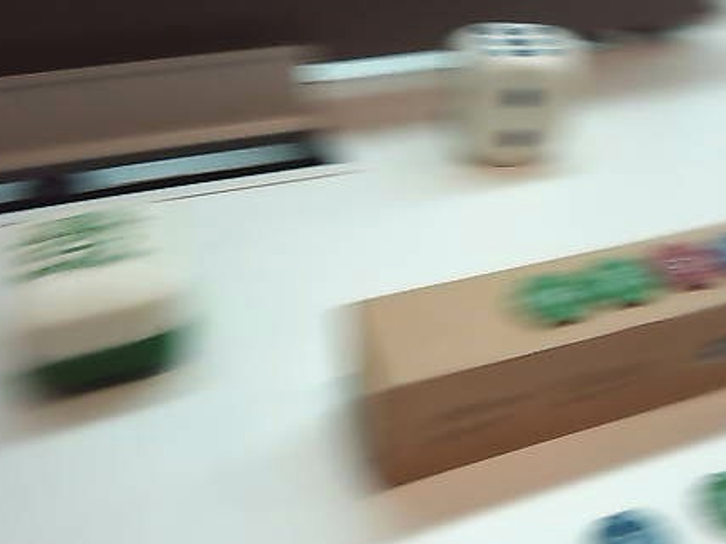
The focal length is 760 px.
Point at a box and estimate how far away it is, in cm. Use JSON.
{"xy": [470, 382], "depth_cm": 35.0}
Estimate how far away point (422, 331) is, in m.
0.361
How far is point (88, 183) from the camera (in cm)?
56.7
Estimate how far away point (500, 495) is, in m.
0.376
